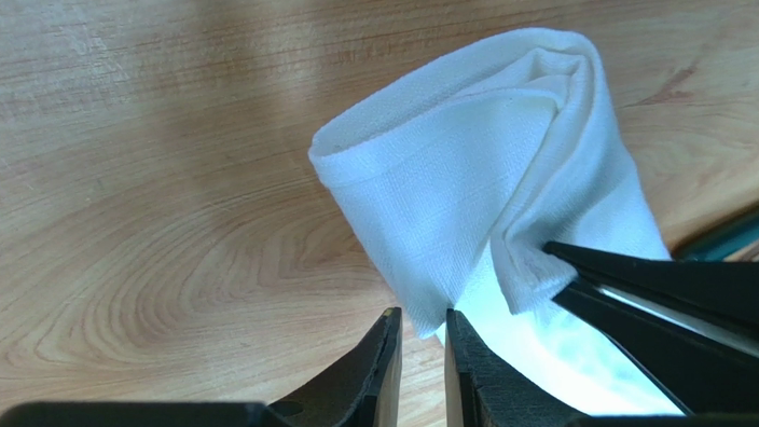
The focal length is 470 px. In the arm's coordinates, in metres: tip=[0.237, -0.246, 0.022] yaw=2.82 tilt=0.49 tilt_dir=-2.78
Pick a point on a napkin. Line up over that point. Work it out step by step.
Napkin: pixel (478, 184)
Going straight down, the gripper lands at: (423, 320)
Gap right in the image ~ 0.016 m
Gap up in the image ~ 0.044 m
Image right, in the arm's axes = (cos(yaw), sin(yaw)) = (cos(2.82), sin(2.82)) = (-0.949, 0.316)
Image up, in the arm's axes = (-sin(yaw), cos(yaw)) = (-0.316, -0.949)
Move = gap right * image right + gap up * image up = 0.016 * (-0.949, 0.316) + 0.044 * (-0.316, -0.949) = (-0.029, -0.037) m
Target = tip + move = (0.237, -0.246) + (-0.029, -0.037) = (0.208, -0.283) m
Length of the move = sqrt((-0.029)**2 + (-0.037)**2) = 0.047 m
Lined up to begin with (within 0.02 m)? 0.047 >= 0.02, so no
